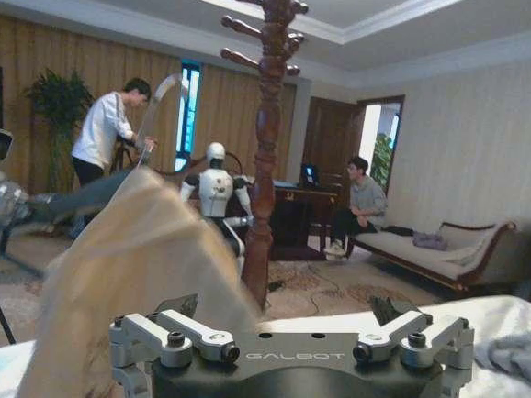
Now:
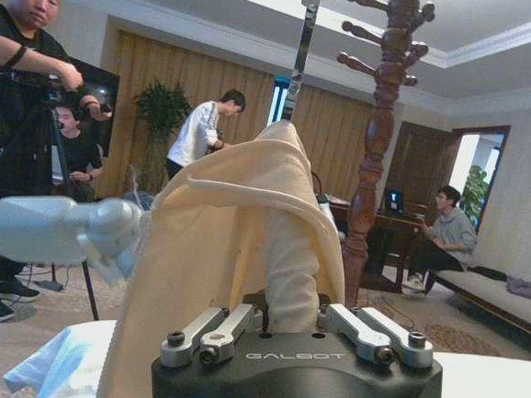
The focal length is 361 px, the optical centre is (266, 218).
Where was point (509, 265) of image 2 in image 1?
[414, 222]
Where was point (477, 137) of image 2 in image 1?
[379, 106]
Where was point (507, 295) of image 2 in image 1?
[414, 249]
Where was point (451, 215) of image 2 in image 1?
[363, 183]
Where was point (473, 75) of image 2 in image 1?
[368, 50]
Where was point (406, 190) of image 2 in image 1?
[320, 163]
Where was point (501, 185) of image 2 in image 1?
[402, 151]
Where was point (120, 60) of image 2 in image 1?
[0, 48]
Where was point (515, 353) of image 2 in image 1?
[424, 298]
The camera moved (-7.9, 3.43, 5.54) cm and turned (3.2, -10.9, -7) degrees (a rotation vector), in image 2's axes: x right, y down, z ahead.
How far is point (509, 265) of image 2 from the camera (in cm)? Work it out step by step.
Match in image 1: (414, 222)
Lens distortion: small
Corrected for the turn = (414, 222) rotated by (-3.2, 10.9, 7) degrees = (500, 268)
Shift in x = 500 - 509 = -9 px, too small to triangulate
Estimated depth ≈ 387.2 cm
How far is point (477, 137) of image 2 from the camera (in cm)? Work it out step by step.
Match in image 1: (379, 106)
Lens distortion: small
Corrected for the turn = (379, 106) rotated by (-3.2, 10.9, 7) degrees = (471, 139)
Shift in x = 471 - 477 = -6 px, too small to triangulate
Estimated depth ≈ 473.2 cm
